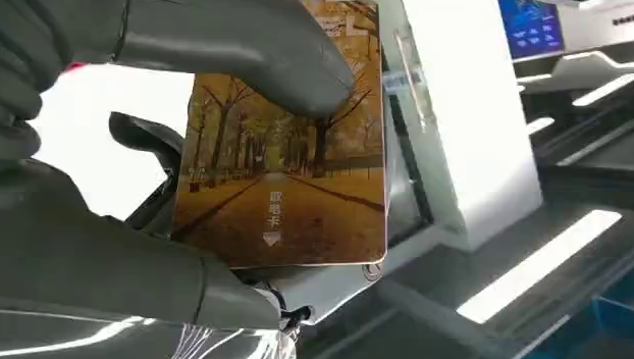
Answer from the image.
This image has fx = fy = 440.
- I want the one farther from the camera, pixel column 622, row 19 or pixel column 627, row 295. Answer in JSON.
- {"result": "pixel column 622, row 19"}
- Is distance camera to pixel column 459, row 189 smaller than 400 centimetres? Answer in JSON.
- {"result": true}
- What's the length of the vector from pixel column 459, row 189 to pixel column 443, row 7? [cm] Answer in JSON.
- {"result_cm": 139}
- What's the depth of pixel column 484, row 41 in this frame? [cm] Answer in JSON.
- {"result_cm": 343}
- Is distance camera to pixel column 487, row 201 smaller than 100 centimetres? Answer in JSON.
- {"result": false}
